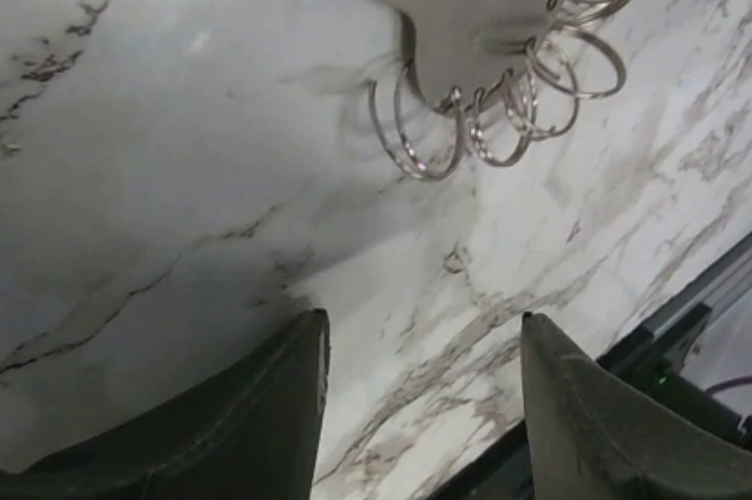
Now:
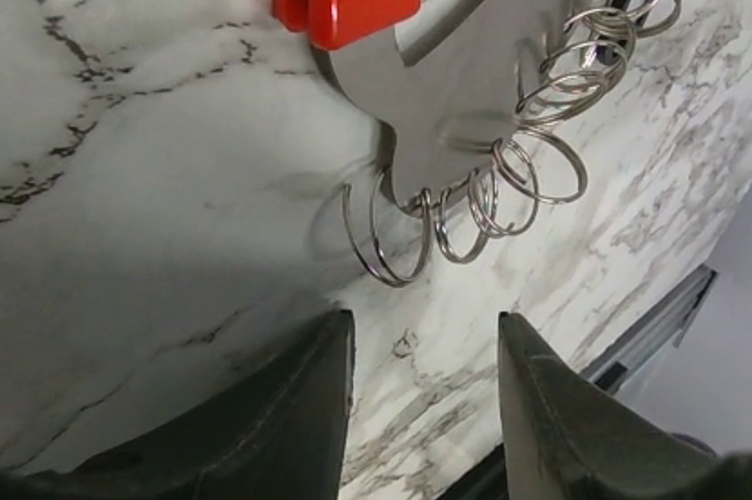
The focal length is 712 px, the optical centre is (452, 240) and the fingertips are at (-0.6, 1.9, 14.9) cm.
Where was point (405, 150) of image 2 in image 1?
[427, 43]
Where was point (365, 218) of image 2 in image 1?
[392, 116]
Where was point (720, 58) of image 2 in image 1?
out of view
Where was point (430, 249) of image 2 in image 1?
[468, 152]
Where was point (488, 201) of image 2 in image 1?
[526, 105]
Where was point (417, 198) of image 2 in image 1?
[448, 98]
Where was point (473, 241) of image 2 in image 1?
[514, 146]
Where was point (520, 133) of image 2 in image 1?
[556, 33]
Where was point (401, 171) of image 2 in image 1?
[425, 66]
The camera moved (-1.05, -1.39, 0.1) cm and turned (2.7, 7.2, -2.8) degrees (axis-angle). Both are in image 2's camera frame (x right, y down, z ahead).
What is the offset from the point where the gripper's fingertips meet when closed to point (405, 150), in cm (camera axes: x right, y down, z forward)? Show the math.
Match in image 1: (427, 43)
Lens distortion: small
Without the rotation = (427, 43) rotated by (-2.7, -7.2, 2.8) degrees = (346, 73)
Disparity in y = 73 - 150 = -77 px
Pixels from centre = 73 - 240 = -167 px
Depth = (focal length * move down - pixels from centre * move ahead) / disparity = (712 * (-1.39) - (-167) * 0.1) / (-77) = (-989.68 - (-16.7)) / (-77) = -972.98 / (-77) = 12.6 cm
Right of the camera = (x - centre x) * depth / focal length = (405 - 452) * 12.6 / 712 = -0.8 cm
Down from the camera = (y - centre y) * depth / focal length = (150 - 240) * 12.6 / 712 = -1.6 cm
Offset = (right, down, depth) - fingertips = (-0.8, -1.6, 12.6) - (-0.6, 1.9, 14.9) = (-0.2, -3.5, -2.3) cm
Between the fingers? no
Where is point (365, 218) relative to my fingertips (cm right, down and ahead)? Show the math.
Match in image 1: (392, 116)
Lens distortion: small
Without the rotation = (392, 116) rotated by (-2.7, -7.2, 2.8) degrees = (307, 143)
Disparity in y = 143 - 218 = -75 px
Pixels from centre = 143 - 240 = -97 px
Depth = (focal length * move down - pixels from centre * move ahead) / disparity = (712 * (-1.39) - (-97) * 0.1) / (-75) = (-989.68 - (-9.7)) / (-75) = -979.98 / (-75) = 13.1 cm
Right of the camera = (x - centre x) * depth / focal length = (365 - 452) * 13.1 / 712 = -1.6 cm
Down from the camera = (y - centre y) * depth / focal length = (218 - 240) * 13.1 / 712 = -0.4 cm
Offset = (right, down, depth) - fingertips = (-1.6, -0.4, 13.1) - (-0.6, 1.9, 14.9) = (-1.0, -2.3, -1.8) cm
Between the fingers? no
